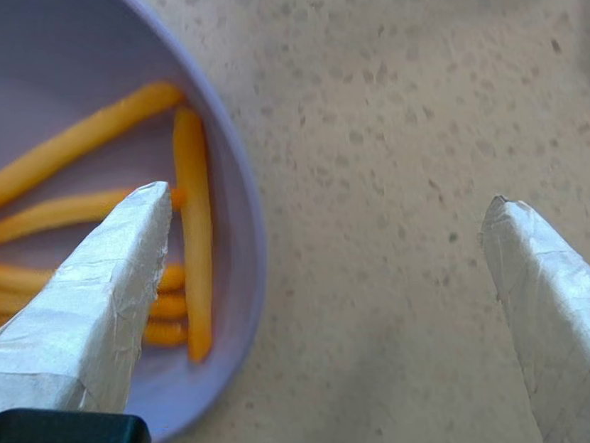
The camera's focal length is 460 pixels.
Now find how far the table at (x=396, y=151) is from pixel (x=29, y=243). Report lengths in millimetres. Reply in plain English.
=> The distance separating pixel (x=29, y=243) and the table at (x=396, y=151) is roughly 142 millimetres.
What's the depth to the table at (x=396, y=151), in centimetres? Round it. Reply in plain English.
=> In camera coordinates, the table at (x=396, y=151) has a depth of 16 centimetres.
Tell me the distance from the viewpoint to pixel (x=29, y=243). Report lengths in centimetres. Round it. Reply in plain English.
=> From the lens, pixel (x=29, y=243) is about 17 centimetres away.
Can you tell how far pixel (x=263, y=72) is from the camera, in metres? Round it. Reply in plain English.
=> Pixel (x=263, y=72) is at a depth of 0.15 metres.
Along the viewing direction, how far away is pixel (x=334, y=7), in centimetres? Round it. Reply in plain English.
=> In camera coordinates, pixel (x=334, y=7) has a depth of 14 centimetres.
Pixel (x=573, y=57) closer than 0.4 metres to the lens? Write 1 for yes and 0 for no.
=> 1
